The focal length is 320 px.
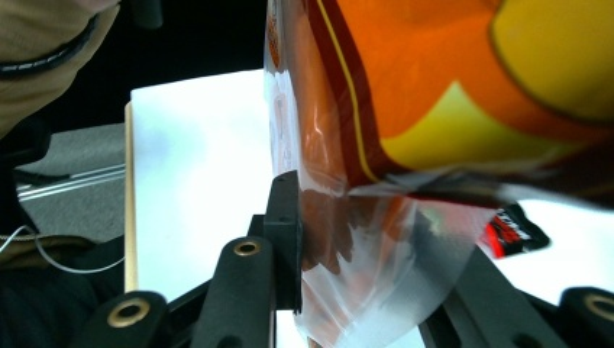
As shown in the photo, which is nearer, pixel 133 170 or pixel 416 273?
pixel 416 273

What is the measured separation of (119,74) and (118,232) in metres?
0.59

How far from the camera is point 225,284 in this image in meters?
0.06

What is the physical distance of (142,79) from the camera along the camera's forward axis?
120.1cm

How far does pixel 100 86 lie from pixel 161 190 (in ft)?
3.71

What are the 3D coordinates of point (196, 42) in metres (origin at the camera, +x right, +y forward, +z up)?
(-0.395, 1.124, 0.470)

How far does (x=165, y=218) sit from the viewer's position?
0.32 metres

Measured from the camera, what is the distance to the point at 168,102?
1.543 ft

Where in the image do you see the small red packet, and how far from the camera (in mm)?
(514, 232), 302 mm

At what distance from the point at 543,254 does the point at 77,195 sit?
4.698 ft

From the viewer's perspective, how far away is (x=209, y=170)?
1.207 ft

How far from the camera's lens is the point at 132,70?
117.5cm

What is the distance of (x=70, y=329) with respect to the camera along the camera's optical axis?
294 millimetres

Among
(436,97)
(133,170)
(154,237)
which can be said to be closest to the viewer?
(436,97)

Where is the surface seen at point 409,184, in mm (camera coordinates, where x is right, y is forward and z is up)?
(17, 51, -2)

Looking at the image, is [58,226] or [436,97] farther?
[58,226]

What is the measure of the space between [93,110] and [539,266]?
59.32 inches

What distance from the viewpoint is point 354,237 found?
0.07 m

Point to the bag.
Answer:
(435, 87)
